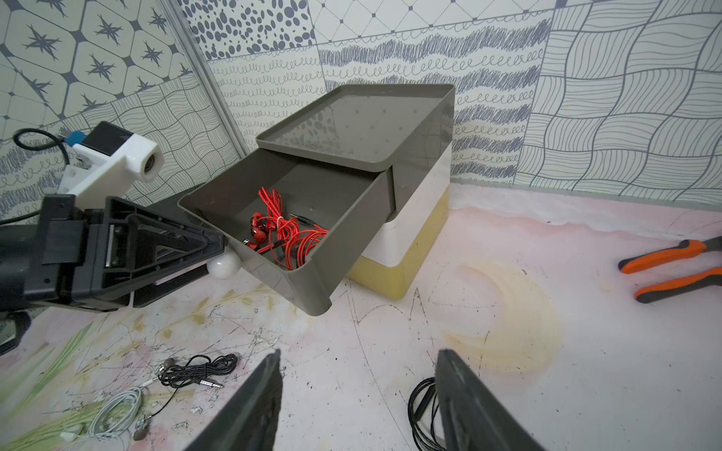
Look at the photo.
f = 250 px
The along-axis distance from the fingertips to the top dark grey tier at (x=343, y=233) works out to 4.7 in.
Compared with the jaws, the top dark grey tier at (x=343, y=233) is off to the left.
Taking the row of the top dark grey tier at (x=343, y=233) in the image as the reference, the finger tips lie below it.
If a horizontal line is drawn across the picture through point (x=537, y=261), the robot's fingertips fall below it.
